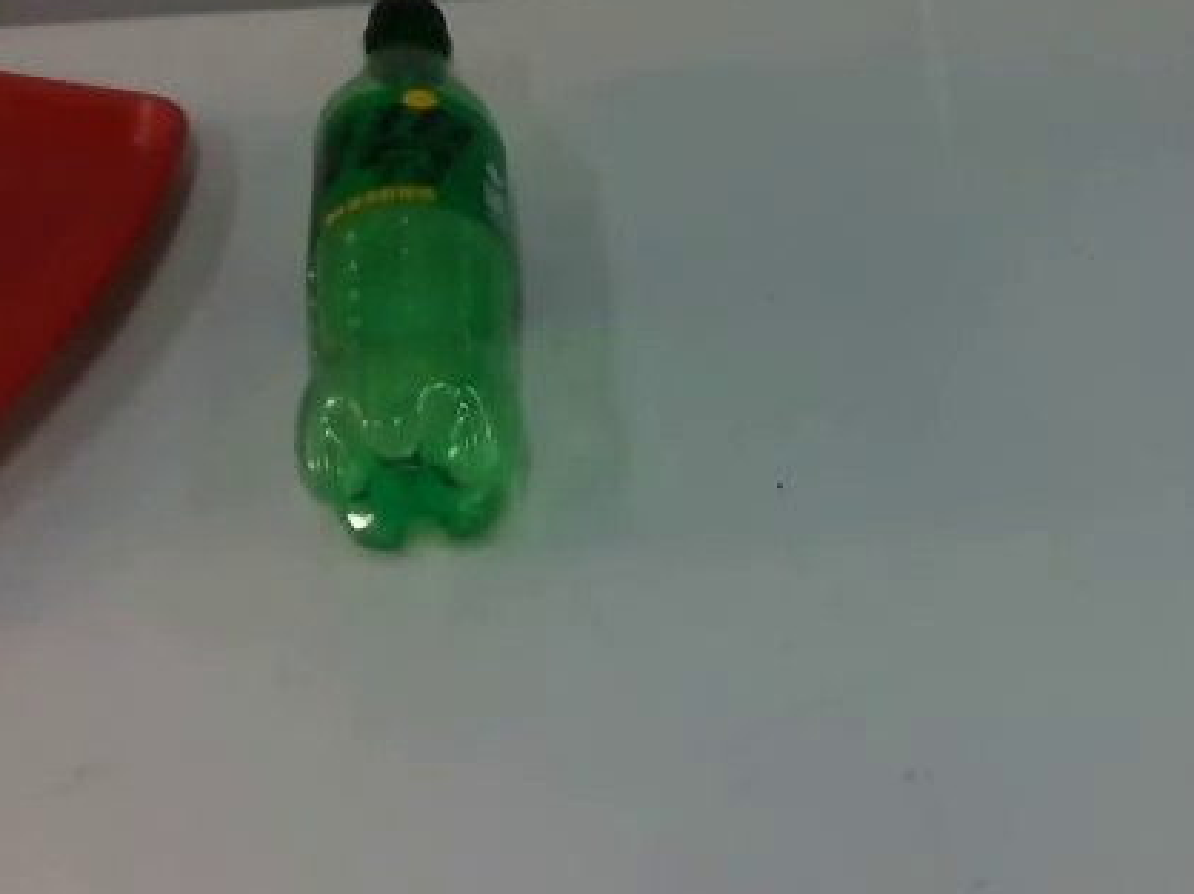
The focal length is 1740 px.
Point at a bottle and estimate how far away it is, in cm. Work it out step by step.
Pixel: (409, 421)
Edge pixels: (309, 269), (515, 269)
Size in pixels = 515 − 309 = 206 px
Actual size ≈ 6.1 cm
Distance from the camera = focal length × actual size / size in pixels = 1740 × 6.1 / 206 = 51.5 cm
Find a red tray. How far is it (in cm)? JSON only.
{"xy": [35, 178], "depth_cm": 63.4}
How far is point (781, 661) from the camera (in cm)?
48.4
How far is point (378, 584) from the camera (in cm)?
50.9
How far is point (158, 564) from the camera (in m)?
0.518
